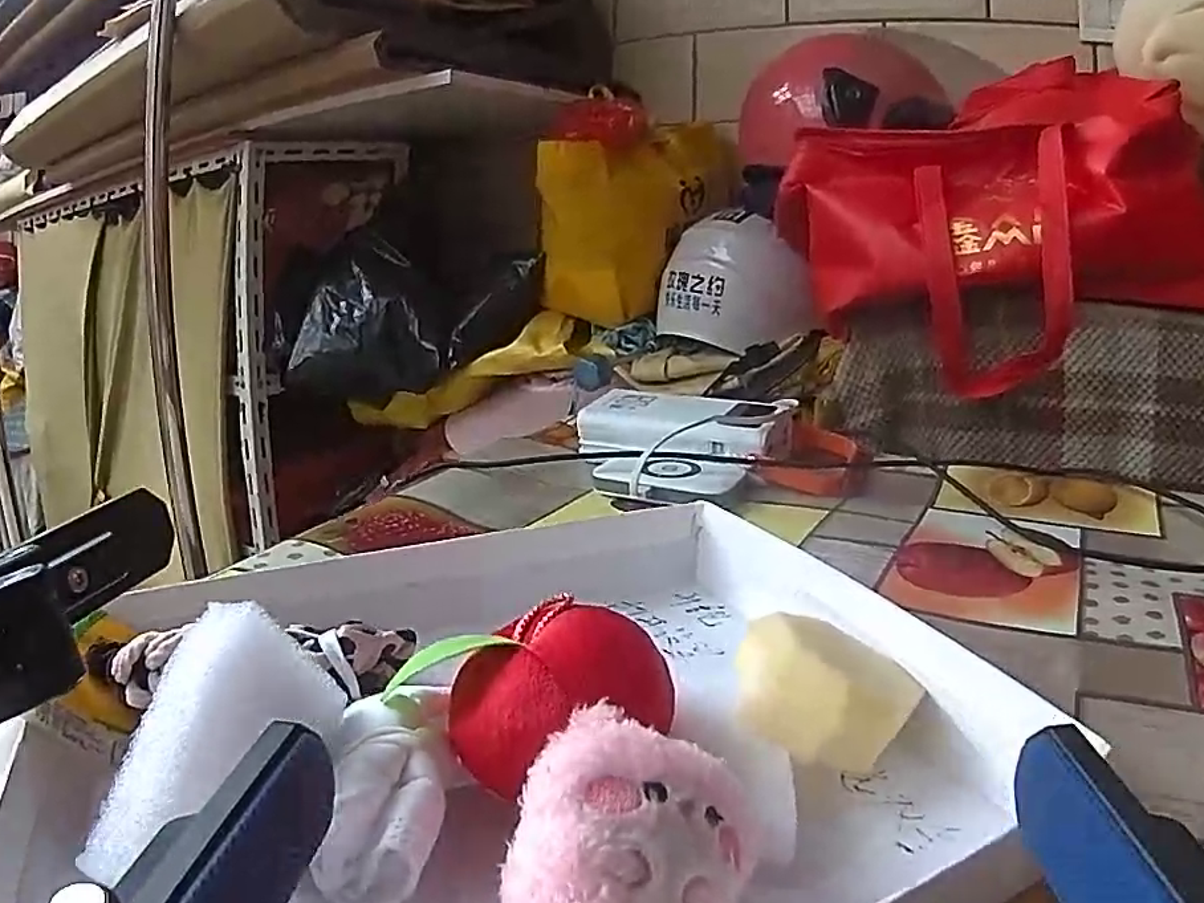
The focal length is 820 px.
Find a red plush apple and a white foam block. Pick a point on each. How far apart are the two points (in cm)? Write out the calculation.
Red plush apple: at (576, 655), depth ~ 22.5 cm
White foam block: at (236, 679), depth ~ 18.4 cm
Gap across the image ~ 8.4 cm
Depth gap = 22.5 - 18.4 = 4.1 cm
Straight-line distance = sqrt(gap across the image**2 + depth gap**2) = sqrt(8.4**2 + 4.1**2) = 9.3 cm
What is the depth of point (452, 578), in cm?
35.8
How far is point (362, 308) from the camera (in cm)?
95.5
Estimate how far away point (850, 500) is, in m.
0.529
